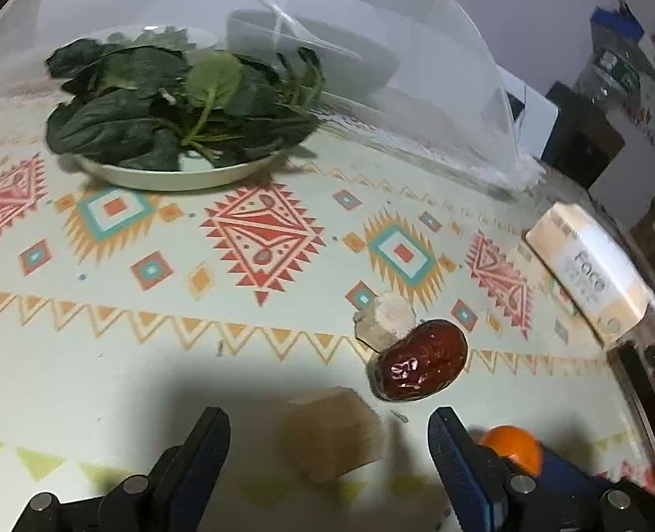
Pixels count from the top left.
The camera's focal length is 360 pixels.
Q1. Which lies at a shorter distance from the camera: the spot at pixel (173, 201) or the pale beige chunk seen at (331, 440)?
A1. the pale beige chunk seen at (331, 440)

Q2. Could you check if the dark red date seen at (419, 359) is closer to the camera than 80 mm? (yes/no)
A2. no

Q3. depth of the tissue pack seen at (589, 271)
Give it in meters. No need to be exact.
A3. 0.26 m

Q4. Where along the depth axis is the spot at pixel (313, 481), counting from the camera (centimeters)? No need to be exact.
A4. 12 cm

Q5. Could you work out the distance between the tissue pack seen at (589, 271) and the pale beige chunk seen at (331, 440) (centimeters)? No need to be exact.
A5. 29 cm

